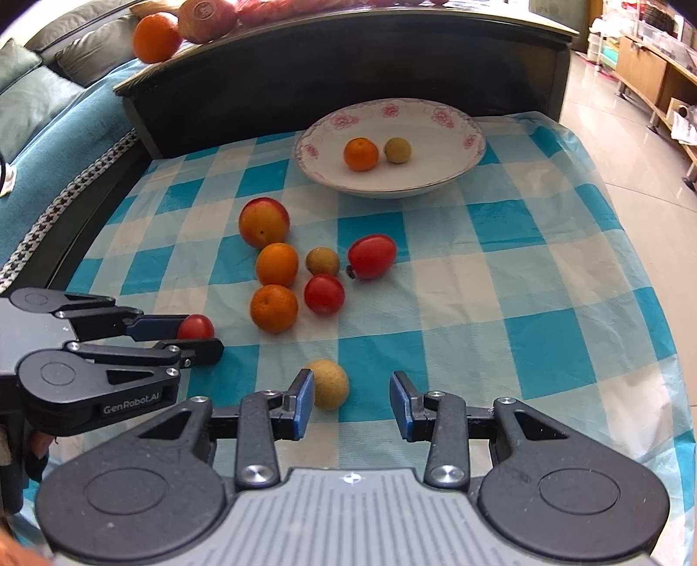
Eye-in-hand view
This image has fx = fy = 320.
Locate a brown fruit and estimate the distance from the camera (mm). Return JSON.
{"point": [328, 383], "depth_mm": 176}
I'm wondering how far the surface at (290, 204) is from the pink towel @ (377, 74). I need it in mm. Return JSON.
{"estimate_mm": null}
